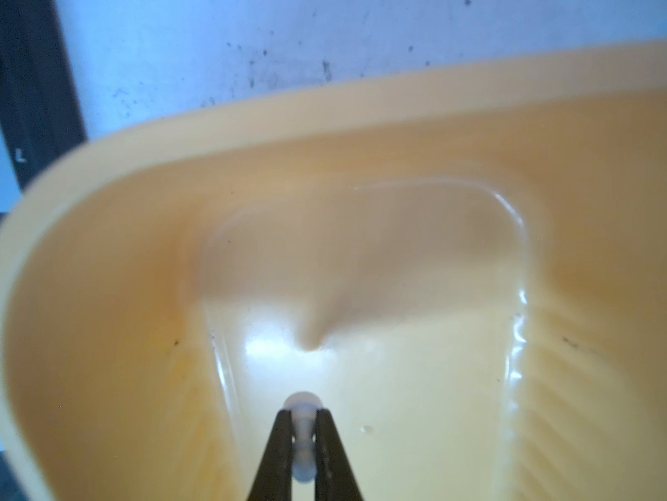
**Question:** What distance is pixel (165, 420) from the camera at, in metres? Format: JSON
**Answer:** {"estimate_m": 0.090}

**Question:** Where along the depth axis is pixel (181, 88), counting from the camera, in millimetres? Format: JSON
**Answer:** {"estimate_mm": 94}

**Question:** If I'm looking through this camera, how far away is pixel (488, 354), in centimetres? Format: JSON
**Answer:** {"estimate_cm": 12.7}

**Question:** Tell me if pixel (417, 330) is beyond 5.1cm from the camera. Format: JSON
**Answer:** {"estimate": true}

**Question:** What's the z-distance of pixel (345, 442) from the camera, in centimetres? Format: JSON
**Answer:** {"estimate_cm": 13.3}

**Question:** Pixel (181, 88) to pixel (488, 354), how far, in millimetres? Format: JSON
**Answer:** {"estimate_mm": 154}

